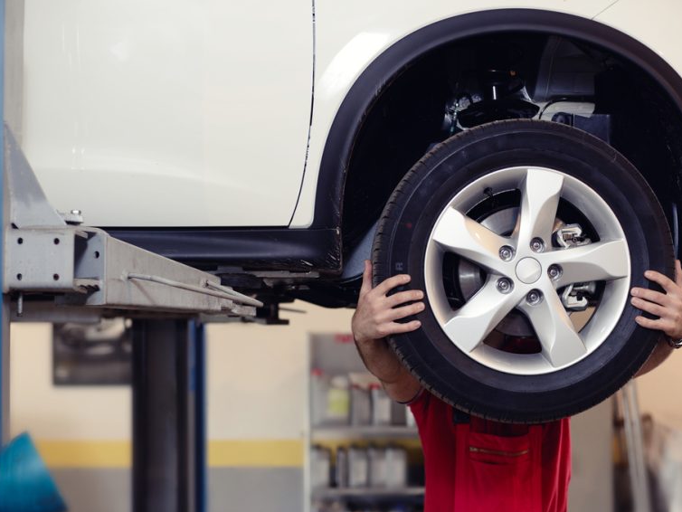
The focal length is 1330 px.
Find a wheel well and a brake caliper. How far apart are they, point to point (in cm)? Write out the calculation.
Wheel well: pixel (521, 54), depth ≈ 320.6 cm
Brake caliper: pixel (576, 289), depth ≈ 301.5 cm
Offset in the image plane ≈ 57.9 cm
Depth offset = 320.6 - 301.5 = 19.1 cm
Straight-line distance = √(offset in the image plane² + depth offset²) = √(57.9² + 19.1²) = 61.0 cm
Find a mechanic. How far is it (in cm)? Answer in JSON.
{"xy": [493, 486], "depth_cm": 333.2}
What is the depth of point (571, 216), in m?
3.04
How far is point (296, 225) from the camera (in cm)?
304.6
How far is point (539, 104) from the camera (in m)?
3.24
